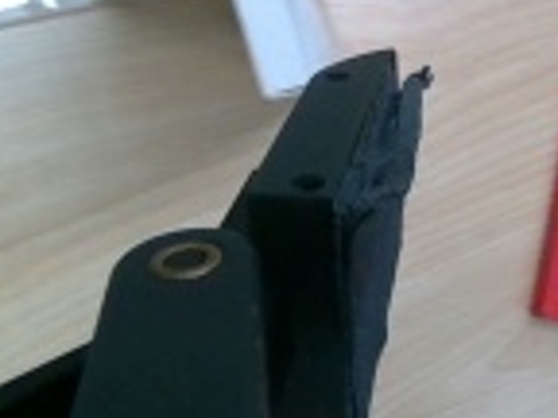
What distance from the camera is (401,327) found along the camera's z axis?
36.8 centimetres

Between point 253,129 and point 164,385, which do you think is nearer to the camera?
point 164,385

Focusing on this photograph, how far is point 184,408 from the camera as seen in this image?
0.201 feet

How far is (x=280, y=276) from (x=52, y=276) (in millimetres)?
251

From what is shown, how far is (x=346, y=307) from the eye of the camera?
0.272 feet

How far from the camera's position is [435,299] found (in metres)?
0.374

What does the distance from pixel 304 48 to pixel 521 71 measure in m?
0.199

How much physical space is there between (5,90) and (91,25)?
0.121ft

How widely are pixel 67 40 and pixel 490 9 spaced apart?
18.7cm

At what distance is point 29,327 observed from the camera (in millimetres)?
320

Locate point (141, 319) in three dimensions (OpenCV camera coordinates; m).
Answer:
(-0.010, 0.008, 0.071)

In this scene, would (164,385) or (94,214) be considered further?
(94,214)

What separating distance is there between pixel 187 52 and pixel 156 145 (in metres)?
0.038

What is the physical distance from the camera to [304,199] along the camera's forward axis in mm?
79

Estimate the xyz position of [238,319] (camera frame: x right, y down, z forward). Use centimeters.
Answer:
(-0.3, 0.8, 7.0)

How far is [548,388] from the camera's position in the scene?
0.394 m

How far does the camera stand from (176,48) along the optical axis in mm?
336

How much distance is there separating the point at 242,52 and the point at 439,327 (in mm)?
147

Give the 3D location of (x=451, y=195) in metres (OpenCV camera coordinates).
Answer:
(0.078, -0.006, 0.377)

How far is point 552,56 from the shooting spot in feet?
1.306
